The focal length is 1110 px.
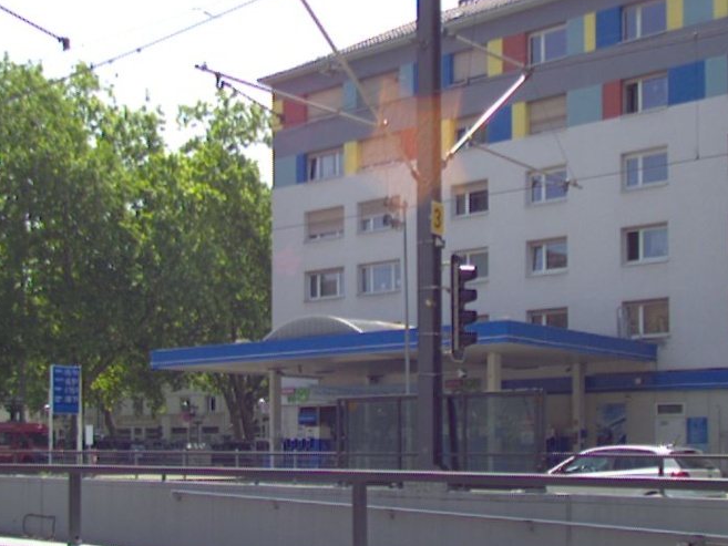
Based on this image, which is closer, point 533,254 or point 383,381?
point 533,254

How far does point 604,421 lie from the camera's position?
143 feet

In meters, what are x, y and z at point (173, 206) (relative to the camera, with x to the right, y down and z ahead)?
(-10.47, -3.52, 60.80)

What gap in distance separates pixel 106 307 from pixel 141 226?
208 inches

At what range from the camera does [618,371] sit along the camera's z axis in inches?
1676

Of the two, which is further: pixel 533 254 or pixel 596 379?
pixel 533 254

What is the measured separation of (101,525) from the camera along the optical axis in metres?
17.4

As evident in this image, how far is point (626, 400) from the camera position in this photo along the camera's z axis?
141 feet

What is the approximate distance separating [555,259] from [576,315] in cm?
274

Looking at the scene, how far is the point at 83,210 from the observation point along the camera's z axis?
175ft

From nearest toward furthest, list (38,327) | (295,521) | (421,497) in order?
(421,497), (295,521), (38,327)

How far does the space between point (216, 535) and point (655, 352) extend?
29.6m

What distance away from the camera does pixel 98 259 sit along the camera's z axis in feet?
187

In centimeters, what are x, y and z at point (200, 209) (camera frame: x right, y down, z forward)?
(-876, -323, 5911)

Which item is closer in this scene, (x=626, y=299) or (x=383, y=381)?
(x=626, y=299)

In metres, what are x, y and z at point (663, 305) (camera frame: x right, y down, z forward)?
(11.17, 1.25, 42.85)

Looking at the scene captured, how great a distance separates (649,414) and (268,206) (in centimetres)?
2897

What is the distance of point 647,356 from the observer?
4189 centimetres

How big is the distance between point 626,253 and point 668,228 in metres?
2.06

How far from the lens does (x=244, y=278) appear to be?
66916 mm

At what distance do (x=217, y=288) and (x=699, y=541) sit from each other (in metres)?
61.0

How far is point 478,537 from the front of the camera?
13210mm

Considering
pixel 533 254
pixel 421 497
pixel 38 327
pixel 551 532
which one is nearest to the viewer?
pixel 551 532
